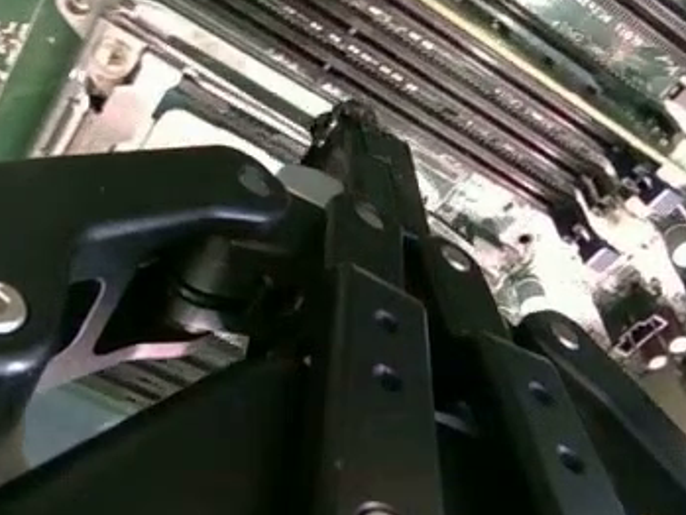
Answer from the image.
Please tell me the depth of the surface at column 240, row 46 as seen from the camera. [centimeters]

The depth is 17 cm.

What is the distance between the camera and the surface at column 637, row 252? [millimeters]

About 215 mm from the camera.

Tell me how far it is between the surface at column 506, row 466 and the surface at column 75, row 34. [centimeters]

Estimated: 14 cm.

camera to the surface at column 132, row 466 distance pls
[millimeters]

69 mm, roughly.

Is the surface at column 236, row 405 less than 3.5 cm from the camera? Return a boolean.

False

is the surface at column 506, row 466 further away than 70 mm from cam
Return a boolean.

True

